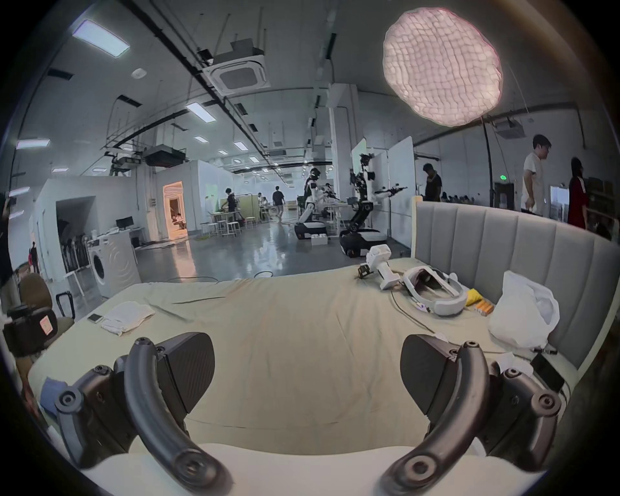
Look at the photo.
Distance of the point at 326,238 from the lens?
3.44 metres
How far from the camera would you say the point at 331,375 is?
0.35 metres
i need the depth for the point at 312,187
3.79 metres
